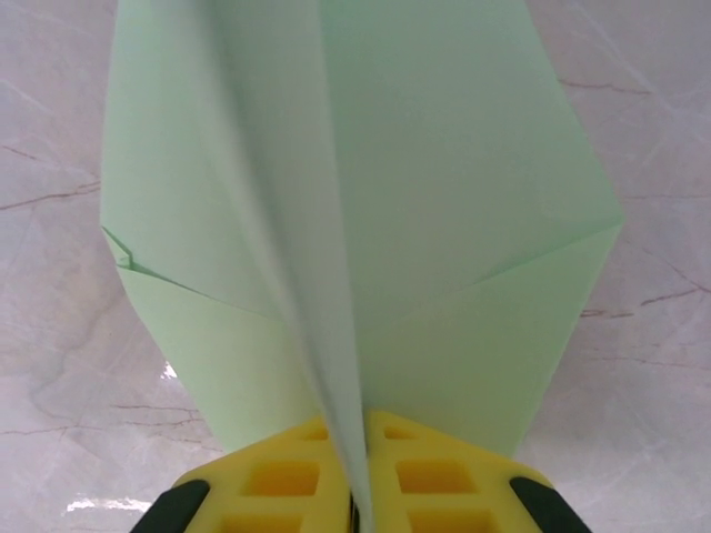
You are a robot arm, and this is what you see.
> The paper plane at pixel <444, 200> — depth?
The depth is 7.8 cm.
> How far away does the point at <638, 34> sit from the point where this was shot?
The point at <638, 34> sits about 6.9 cm away.
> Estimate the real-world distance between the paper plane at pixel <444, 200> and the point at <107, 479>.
Roughly 10.3 cm in a straight line.
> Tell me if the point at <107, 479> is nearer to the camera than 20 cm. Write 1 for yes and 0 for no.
1
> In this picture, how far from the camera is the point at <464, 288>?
8.2 cm from the camera.
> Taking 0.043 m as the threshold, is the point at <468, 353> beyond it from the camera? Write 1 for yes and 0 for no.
1
